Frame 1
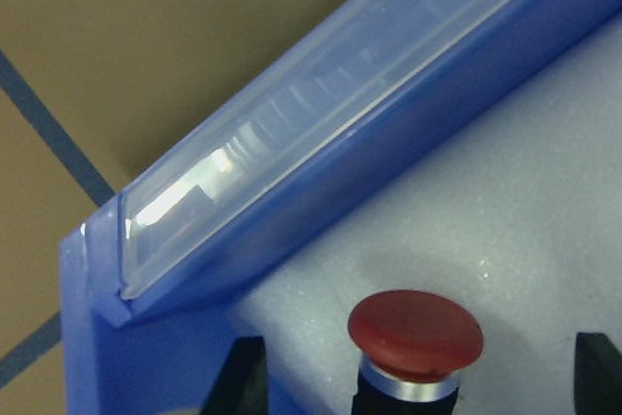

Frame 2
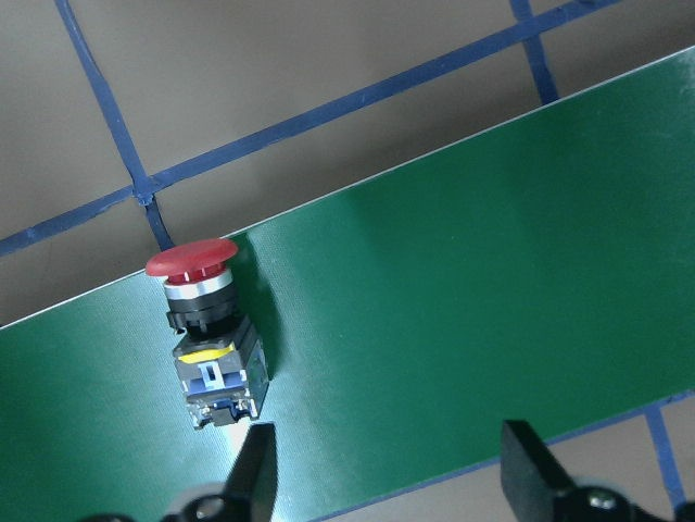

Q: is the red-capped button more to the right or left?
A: left
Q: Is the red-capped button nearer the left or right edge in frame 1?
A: right
